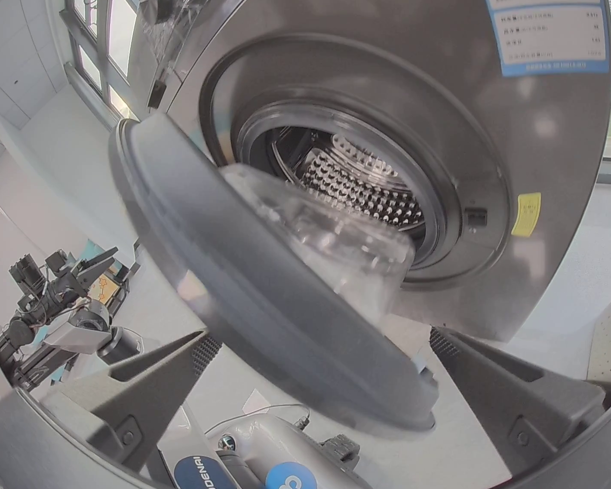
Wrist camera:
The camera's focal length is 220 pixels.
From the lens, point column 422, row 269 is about 0.321 metres away.
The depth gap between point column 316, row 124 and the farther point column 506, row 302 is 0.065 metres.
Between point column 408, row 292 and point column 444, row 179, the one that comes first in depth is point column 444, row 179.
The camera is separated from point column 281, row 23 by 0.111 metres.
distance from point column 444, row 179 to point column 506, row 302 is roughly 0.244 metres
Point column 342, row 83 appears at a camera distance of 0.140 metres.
